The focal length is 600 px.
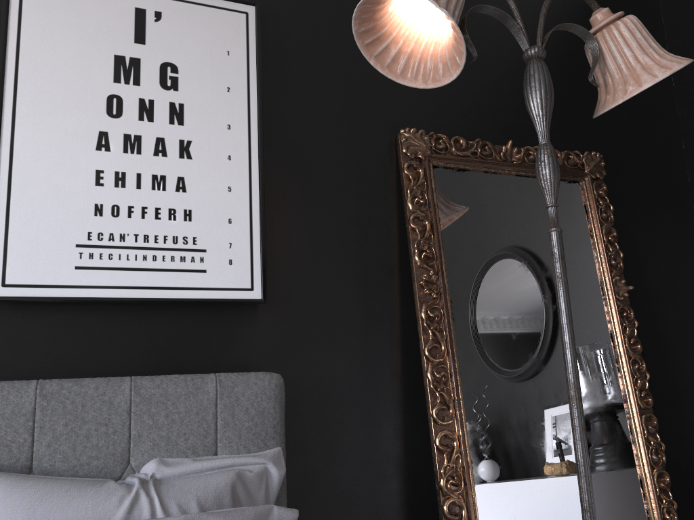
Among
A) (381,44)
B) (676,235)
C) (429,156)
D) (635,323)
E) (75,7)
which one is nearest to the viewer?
(381,44)

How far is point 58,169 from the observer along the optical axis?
1773 millimetres

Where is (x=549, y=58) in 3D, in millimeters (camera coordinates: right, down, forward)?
(905, -956, 2689)

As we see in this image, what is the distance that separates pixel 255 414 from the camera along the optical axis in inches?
68.3

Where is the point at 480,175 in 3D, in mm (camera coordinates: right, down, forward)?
(525, -380, 2368)

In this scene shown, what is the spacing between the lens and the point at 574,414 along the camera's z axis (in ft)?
5.03

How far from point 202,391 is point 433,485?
896 millimetres

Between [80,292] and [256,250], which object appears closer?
[80,292]

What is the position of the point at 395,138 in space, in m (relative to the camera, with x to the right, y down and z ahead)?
(0.19, -0.51, 2.30)

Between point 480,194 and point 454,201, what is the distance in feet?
0.42

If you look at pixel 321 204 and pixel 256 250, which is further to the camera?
pixel 321 204

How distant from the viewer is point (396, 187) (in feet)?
7.40

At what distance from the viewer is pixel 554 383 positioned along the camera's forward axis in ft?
7.27

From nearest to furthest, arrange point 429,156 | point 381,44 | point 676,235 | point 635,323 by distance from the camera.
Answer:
point 381,44
point 429,156
point 635,323
point 676,235

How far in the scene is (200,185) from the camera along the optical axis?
1925mm

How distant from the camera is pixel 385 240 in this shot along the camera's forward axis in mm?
2194

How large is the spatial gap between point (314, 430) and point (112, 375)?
0.65 m

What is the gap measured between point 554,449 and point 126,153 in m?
1.76

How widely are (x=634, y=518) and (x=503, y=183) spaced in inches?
52.6

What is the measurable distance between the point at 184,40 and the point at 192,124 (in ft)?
0.97

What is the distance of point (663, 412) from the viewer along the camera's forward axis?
99.6 inches

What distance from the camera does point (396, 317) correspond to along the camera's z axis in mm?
2149
